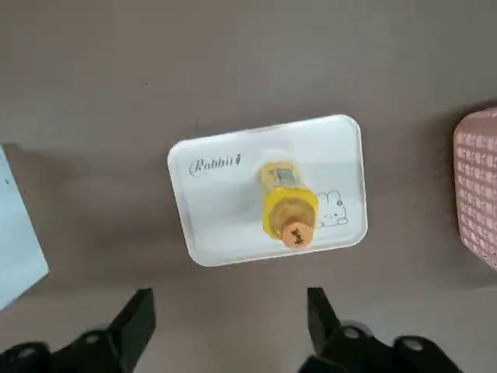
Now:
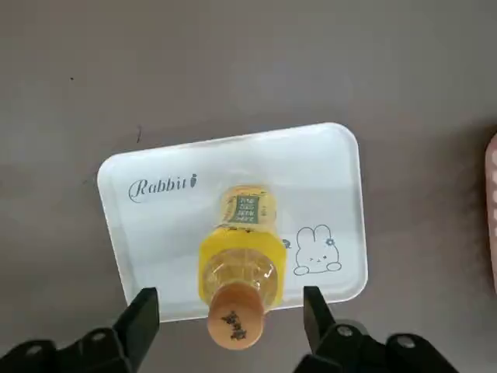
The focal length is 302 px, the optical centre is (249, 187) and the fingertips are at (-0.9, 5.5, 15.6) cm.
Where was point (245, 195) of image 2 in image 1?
[281, 168]
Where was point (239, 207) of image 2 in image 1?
[280, 176]
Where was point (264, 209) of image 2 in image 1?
[297, 178]
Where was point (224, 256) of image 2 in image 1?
[284, 202]
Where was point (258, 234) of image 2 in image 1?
[302, 190]
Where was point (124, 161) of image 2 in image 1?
[186, 146]
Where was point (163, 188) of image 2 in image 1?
[215, 165]
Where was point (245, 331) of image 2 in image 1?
[303, 239]
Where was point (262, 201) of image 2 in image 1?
[294, 173]
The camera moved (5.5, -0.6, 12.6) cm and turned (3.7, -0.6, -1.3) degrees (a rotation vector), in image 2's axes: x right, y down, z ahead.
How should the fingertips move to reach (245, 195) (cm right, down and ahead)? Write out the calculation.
In image 1: (281, 168)
Lens distortion: small
Without the rotation = (281, 168) rotated by (-3.7, 0.6, 1.3) degrees = (284, 188)
Disparity in x = 284 − 245 = 39 px
Pixels from centre = 284 − 249 = 35 px
Depth = (focal length × move right − pixels from centre × move ahead) / disparity = (302 × 5.5 − 35 × 12.6) / 39 = (1661 − 441) / 39 = 1220 / 39 = 31.3 cm
Right of the camera = (x − centre x) × depth / focal length = (245 − 249) × 31.3 / 302 = -0.4 cm
Down from the camera = (y − centre y) × depth / focal length = (195 − 187) × 31.3 / 302 = 0.8 cm
Offset = (right, down, depth) − fingertips = (-0.4, 0.8, 31.3) − (-0.9, 5.5, 15.6) = (0.5, -4.7, 15.7) cm
Between the fingers? no
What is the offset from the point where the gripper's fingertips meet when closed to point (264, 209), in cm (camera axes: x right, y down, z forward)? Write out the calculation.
In image 1: (297, 178)
Lens distortion: small
Without the rotation = (297, 178) rotated by (-3.7, 0.6, 1.3) degrees = (300, 199)
Disparity in x = 300 − 264 = 36 px
Pixels from centre = 300 − 249 = 51 px
Depth = (focal length × move right − pixels from centre × move ahead) / disparity = (302 × 5.5 − 51 × 12.6) / 36 = (1661 − 642.6) / 36 = 1018.4 / 36 = 28.3 cm
Right of the camera = (x − centre x) × depth / focal length = (264 − 249) × 28.3 / 302 = 1.4 cm
Down from the camera = (y − centre y) × depth / focal length = (209 − 187) × 28.3 / 302 = 2.1 cm
Offset = (right, down, depth) − fingertips = (1.4, 2.1, 28.3) − (-0.9, 5.5, 15.6) = (2.3, -3.4, 12.7) cm
Between the fingers? no
